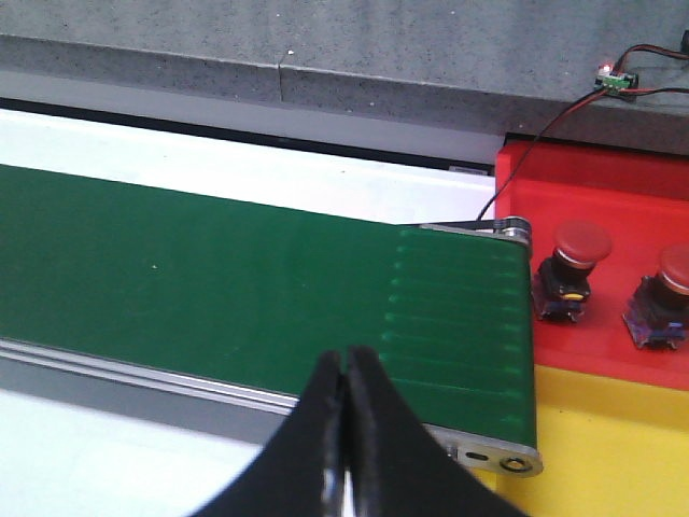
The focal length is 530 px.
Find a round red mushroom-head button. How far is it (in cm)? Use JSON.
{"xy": [585, 242], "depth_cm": 36.1}
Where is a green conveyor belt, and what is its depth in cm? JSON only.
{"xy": [201, 285], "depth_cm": 34.5}
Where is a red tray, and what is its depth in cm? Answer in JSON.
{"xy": [632, 193], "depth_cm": 51.2}
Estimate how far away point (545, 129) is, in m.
0.473
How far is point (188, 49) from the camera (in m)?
0.518
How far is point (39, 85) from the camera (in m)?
0.591
